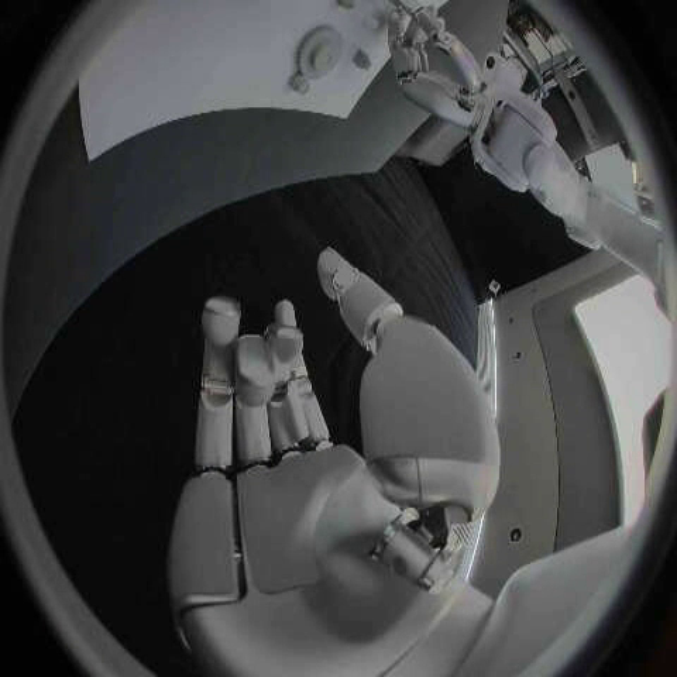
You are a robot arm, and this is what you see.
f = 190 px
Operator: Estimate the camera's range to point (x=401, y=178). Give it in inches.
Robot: 81
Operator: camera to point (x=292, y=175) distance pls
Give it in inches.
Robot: 14
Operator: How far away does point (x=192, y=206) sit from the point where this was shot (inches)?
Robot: 8
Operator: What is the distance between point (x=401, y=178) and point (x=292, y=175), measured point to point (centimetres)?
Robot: 240
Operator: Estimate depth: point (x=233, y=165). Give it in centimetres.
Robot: 22
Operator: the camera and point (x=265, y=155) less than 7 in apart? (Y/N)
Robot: N
